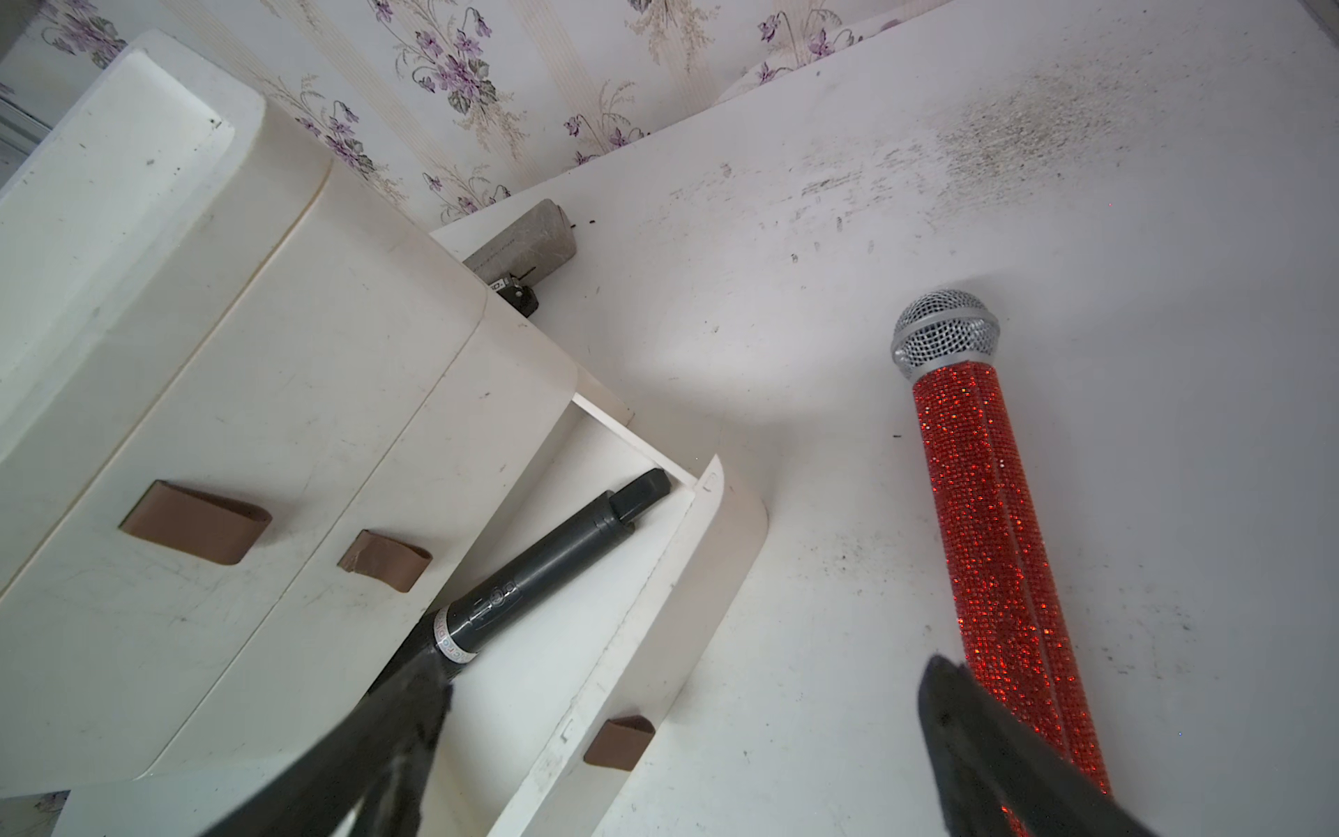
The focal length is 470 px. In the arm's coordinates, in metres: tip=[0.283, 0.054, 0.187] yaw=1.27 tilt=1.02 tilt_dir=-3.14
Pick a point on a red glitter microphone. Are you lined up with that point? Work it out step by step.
Red glitter microphone: at (1015, 637)
Spot straight below the gripper: (827, 684)
Offset right in the image ≈ 0.081 m
Offset up in the image ≈ 0.017 m
Image right, in the arm's axes = (cos(yaw), sin(yaw)) = (cos(1.27), sin(1.27)) = (0.296, 0.955)
Image up, in the arm's axes = (-sin(yaw), cos(yaw)) = (-0.955, 0.296)
Move = offset right · image right + offset up · image up = 0.081 · (0.296, 0.955) + 0.017 · (-0.955, 0.296) = (0.008, 0.082) m
Target = tip + move = (0.283, 0.054) + (0.008, 0.082) = (0.291, 0.136) m
Length of the move = √(0.008² + 0.082²) = 0.082 m
Lined up (within 0.02 m)? 0.082 ≥ 0.02, so no
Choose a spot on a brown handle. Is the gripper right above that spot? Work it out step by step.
Brown handle: at (211, 527)
Spot straight below the gripper: (827, 684)
Offset right in the image ≈ -0.201 m
Offset up in the image ≈ 0.049 m
Image right, in the arm's axes = (cos(yaw), sin(yaw)) = (cos(1.27), sin(1.27)) = (0.296, 0.955)
Image up, in the arm's axes = (-sin(yaw), cos(yaw)) = (-0.955, 0.296)
Move = offset right · image right + offset up · image up = -0.201 · (0.296, 0.955) + 0.049 · (-0.955, 0.296) = (-0.106, -0.177) m
Target = tip + move = (0.283, 0.054) + (-0.106, -0.177) = (0.177, -0.123) m
Length of the move = √((-0.106)² + (-0.177)²) = 0.206 m
Lined up (within 0.02 m)? 0.206 ≥ 0.02, so no
